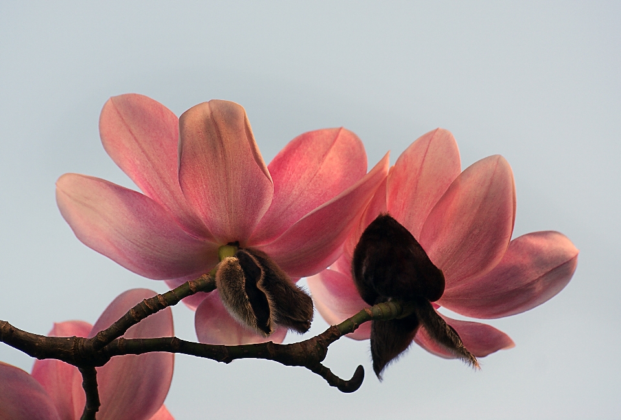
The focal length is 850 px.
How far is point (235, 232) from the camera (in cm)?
44.2
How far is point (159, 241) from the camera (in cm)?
44.4
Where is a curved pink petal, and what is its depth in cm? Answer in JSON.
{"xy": [131, 229], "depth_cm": 44.0}
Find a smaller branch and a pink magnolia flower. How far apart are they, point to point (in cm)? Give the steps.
Smaller branch: at (149, 310), depth ~ 39.8 cm
Pink magnolia flower: at (217, 198), depth ~ 42.8 cm
Offset in the image plane ~ 6.1 cm
Depth offset = 42.8 - 39.8 = 3.0 cm
Total distance = sqrt(offset in the image plane**2 + depth offset**2) = sqrt(6.1**2 + 3.0**2) = 6.8 cm
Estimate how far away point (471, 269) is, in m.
0.433
